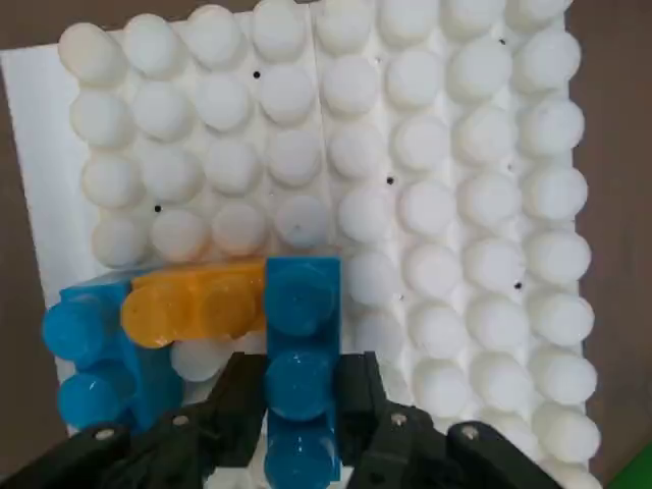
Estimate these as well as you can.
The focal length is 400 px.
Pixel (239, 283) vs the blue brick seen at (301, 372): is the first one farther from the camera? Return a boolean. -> true
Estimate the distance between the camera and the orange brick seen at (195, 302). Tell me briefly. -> Approximately 167 mm.
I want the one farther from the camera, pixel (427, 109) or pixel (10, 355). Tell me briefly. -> I think pixel (10, 355).
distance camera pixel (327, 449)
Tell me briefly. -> Somewhere near 134 mm.
